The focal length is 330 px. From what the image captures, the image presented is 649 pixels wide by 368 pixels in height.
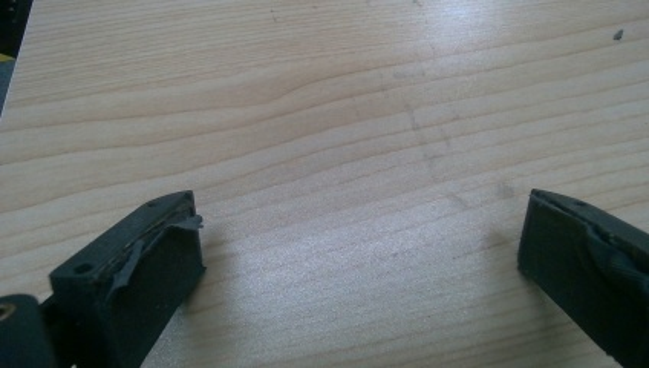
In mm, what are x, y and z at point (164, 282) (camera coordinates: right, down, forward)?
(-35, 21, 72)

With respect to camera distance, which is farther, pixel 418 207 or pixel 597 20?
pixel 597 20

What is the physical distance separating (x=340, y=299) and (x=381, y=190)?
0.121ft

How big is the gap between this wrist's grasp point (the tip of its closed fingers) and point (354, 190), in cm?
0.6

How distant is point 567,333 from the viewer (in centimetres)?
9.1

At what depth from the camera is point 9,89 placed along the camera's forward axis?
127mm

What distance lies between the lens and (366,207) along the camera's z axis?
10.7 cm

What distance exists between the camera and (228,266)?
3.92 inches

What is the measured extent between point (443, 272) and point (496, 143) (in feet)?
0.169

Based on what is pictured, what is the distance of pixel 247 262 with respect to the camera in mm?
100

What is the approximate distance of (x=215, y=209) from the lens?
0.351 feet

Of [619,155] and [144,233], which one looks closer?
[144,233]

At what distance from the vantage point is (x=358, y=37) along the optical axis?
13.9 centimetres

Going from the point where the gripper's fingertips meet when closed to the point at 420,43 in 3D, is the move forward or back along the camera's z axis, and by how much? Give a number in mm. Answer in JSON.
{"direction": "forward", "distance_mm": 24}

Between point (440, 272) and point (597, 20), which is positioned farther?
point (597, 20)

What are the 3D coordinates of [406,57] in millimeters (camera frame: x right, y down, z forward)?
(33, -51, 134)

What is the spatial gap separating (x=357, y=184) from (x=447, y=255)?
36 mm

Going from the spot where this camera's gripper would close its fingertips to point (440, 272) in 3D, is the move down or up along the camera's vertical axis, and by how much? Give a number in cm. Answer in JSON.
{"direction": "down", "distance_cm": 1.9}

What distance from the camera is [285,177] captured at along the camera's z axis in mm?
112

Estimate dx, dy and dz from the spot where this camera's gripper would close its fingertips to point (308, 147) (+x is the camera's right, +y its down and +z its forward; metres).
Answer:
(-0.015, -0.020, 0.003)

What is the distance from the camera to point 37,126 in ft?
0.392

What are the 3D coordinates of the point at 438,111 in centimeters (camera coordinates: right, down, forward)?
(4.2, -2.7, 12.3)

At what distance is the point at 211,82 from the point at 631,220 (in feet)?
0.498

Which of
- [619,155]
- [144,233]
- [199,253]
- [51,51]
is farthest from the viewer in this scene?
[51,51]

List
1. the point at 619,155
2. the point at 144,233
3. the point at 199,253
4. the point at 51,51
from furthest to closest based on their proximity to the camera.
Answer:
1. the point at 51,51
2. the point at 619,155
3. the point at 199,253
4. the point at 144,233

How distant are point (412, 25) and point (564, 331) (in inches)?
4.87

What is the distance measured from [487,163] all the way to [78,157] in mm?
142
